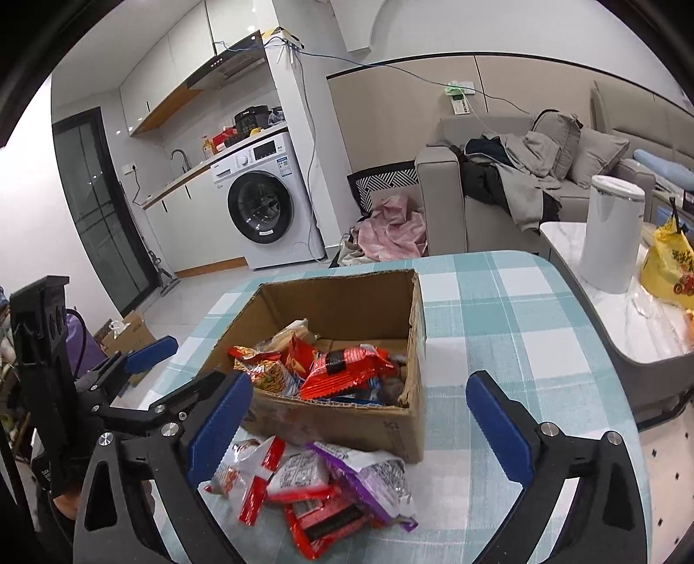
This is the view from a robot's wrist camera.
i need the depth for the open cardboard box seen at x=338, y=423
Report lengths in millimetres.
185mm
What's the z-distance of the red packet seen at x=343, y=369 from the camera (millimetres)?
202mm
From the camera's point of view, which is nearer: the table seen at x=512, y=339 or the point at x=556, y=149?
the table seen at x=512, y=339
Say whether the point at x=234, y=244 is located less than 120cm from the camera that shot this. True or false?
false
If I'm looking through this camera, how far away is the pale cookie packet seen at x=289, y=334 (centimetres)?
27.7cm
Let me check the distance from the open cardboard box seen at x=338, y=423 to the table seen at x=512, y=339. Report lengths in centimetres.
25.7cm
